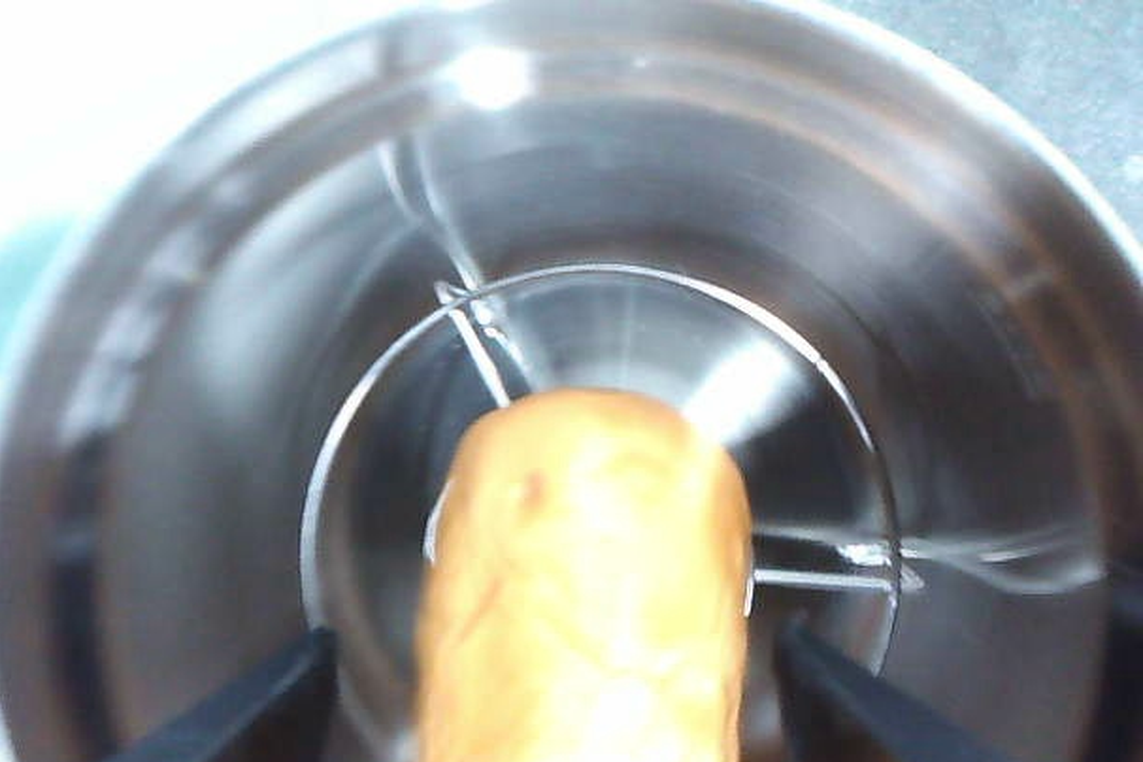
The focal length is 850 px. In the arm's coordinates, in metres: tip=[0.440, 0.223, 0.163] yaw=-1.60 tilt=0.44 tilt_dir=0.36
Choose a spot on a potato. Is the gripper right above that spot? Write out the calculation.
Potato: at (583, 623)
Where the gripper would land: (561, 654)
Offset right in the image ≈ 0.005 m
Offset up in the image ≈ 0.007 m
Image right, in the arm's axes = (cos(yaw), sin(yaw)) = (cos(-1.60), sin(-1.60)) = (-0.029, -1.000)
Image up, in the arm's axes = (-sin(yaw), cos(yaw)) = (1.000, -0.029)
Move = offset right · image right + offset up · image up = 0.005 · (-0.029, -1.000) + 0.007 · (1.000, -0.029) = (0.007, -0.005) m
Goal = tip + move = (0.440, 0.223) + (0.007, -0.005) = (0.447, 0.218) m
Length of the move = √(0.007² + (-0.005)²) = 0.009 m
Lined up (within 0.02 m)? 0.009 < 0.02, so yes
